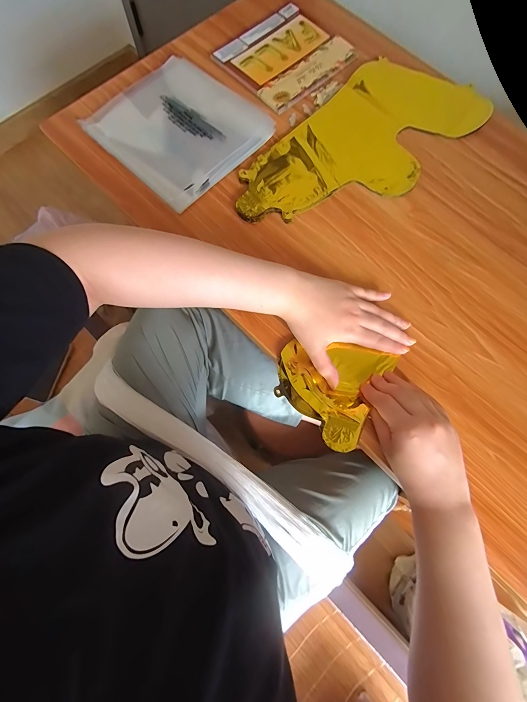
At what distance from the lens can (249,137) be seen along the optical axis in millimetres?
456

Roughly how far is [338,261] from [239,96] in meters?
0.30

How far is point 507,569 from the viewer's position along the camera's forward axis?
13.29 inches

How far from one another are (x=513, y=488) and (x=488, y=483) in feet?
0.09

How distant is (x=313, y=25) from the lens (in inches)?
20.47

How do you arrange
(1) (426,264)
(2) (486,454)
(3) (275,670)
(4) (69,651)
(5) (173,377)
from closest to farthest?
(4) (69,651), (3) (275,670), (2) (486,454), (1) (426,264), (5) (173,377)

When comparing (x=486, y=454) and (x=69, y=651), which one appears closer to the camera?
(x=69, y=651)

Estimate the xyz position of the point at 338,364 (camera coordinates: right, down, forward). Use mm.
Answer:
(96, 17, 389)

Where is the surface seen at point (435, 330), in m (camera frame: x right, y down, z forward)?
(0.225, -0.026, 0.399)

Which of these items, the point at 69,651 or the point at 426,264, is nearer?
the point at 69,651

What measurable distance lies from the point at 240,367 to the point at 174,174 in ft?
1.06

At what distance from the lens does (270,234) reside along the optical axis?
43.5 cm

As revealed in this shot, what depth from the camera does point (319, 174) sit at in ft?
1.48

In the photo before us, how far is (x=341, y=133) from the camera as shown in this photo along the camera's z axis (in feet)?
1.54

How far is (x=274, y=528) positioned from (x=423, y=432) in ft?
1.04

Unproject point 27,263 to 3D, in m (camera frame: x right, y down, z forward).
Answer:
(-0.203, -0.075, 0.261)

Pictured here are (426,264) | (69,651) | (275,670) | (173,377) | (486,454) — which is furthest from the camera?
(173,377)

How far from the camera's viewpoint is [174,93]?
468 mm

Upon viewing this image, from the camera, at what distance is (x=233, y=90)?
1.542ft

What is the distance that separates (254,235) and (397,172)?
0.776 ft

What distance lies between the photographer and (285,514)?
0.51 meters

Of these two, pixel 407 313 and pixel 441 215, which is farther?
pixel 441 215

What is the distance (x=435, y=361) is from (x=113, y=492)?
0.39 m
